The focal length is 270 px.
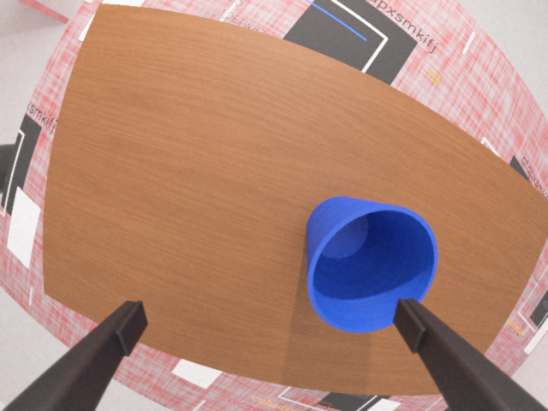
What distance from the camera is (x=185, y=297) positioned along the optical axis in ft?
0.826

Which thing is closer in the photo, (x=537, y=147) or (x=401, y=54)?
(x=401, y=54)

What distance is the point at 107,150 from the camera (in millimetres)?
217

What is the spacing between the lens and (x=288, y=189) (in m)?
0.232

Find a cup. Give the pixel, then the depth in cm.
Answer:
(366,261), 22.2 cm

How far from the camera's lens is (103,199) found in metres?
0.227

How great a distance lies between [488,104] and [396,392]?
1.302 feet

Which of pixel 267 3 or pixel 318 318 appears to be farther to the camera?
pixel 318 318

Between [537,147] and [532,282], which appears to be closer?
[537,147]

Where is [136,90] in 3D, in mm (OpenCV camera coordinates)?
(-124, -104, 207)

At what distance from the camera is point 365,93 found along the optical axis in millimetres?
215

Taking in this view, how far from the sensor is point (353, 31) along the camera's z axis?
202mm

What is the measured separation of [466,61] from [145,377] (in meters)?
0.536

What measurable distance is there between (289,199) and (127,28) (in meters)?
0.227

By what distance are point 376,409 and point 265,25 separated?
507 millimetres

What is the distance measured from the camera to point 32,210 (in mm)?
226

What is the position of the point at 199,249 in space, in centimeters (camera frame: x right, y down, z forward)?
(-6.8, 4.1, 24.1)

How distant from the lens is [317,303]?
0.504ft
